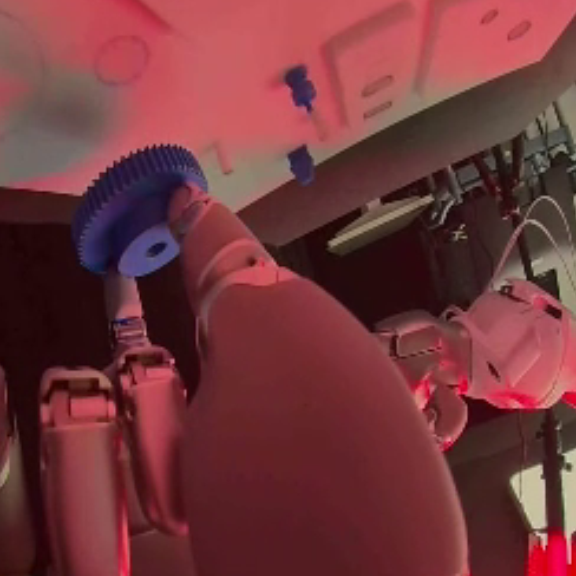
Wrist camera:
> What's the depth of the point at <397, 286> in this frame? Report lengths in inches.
The camera is 103.6 in from the point at <397, 286>.
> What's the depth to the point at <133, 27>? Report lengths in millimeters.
The point at <133, 27> sits about 95 mm away.
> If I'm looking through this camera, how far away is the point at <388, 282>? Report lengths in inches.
I'd estimate 104.9 in.
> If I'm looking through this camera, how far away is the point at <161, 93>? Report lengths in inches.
Approximately 5.3 in.
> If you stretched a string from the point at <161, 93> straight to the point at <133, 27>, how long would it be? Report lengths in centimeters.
4.1 cm
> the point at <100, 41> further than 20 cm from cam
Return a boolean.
false
